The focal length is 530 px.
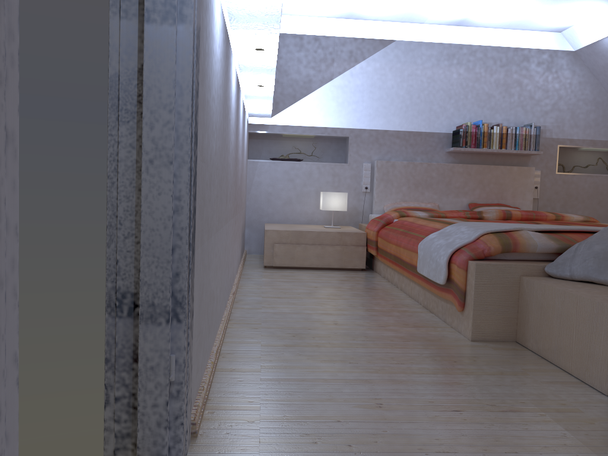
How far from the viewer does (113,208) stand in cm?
122

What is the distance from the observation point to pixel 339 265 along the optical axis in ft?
14.5

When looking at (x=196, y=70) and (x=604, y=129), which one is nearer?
(x=196, y=70)

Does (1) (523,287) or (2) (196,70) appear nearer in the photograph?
(2) (196,70)

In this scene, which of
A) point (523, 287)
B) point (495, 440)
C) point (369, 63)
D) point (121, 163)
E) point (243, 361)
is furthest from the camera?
point (369, 63)

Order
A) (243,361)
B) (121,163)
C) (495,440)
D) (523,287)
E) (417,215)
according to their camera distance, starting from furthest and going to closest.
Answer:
(417,215) → (523,287) → (243,361) → (495,440) → (121,163)

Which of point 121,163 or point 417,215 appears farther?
point 417,215

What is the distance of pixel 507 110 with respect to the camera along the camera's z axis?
5.42m

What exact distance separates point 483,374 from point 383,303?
124 centimetres

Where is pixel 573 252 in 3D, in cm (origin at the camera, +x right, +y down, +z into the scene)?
(122, 11, 238)

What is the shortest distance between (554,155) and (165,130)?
5236mm

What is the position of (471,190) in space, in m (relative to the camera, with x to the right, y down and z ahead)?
(1.70, -0.38, 5.35)

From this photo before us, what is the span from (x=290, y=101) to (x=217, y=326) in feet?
11.5

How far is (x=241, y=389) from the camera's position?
5.59 feet

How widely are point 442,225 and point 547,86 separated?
3146mm

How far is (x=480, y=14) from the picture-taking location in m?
4.96

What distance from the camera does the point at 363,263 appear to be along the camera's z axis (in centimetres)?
445

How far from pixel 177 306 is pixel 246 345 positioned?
3.37 ft

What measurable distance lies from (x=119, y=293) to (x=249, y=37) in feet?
5.51

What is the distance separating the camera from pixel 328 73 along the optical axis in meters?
5.25

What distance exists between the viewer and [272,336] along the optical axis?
234 cm

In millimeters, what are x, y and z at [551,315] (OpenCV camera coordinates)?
(998, 354, 2126)

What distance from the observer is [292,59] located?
5.22 metres
